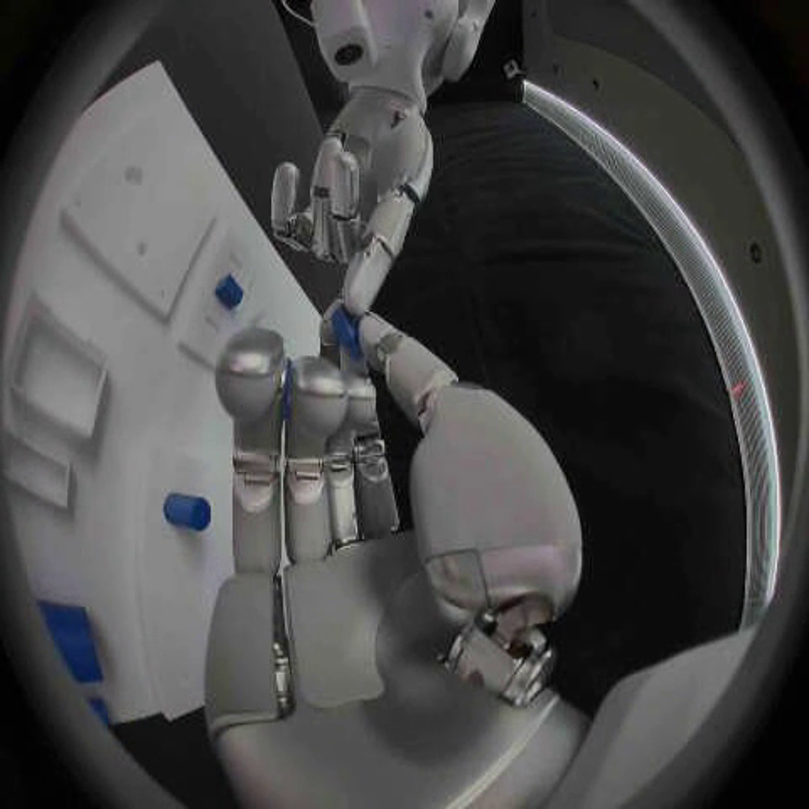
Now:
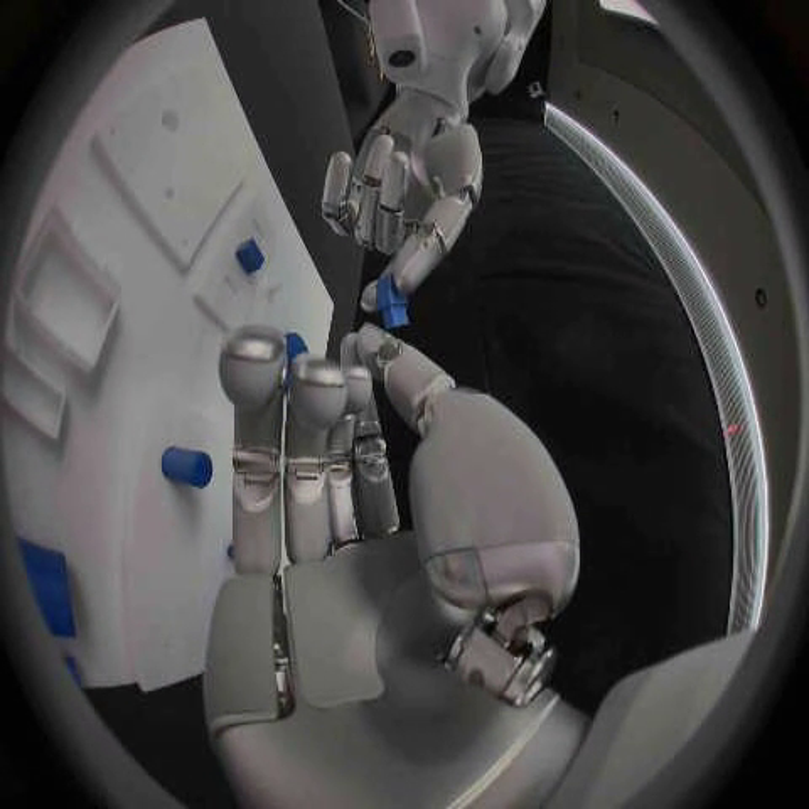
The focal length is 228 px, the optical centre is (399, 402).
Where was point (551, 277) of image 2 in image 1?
[544, 257]
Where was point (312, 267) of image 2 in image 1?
[296, 286]
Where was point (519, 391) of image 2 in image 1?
[519, 378]
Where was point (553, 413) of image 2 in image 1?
[554, 396]
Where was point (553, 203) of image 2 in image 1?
[540, 181]
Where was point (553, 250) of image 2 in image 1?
[543, 229]
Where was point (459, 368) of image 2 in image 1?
[456, 362]
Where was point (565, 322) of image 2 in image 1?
[560, 302]
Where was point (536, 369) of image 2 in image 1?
[534, 354]
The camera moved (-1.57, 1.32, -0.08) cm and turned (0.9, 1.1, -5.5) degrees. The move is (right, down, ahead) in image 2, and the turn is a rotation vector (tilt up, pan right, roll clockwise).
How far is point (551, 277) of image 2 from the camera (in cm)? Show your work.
Match in image 1: (544, 257)
Lens distortion: too large to triangulate
Estimated depth ≈ 78.0 cm
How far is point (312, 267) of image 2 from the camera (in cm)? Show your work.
Match in image 1: (296, 286)
Lens distortion: too large to triangulate
Estimated depth ≈ 29.9 cm
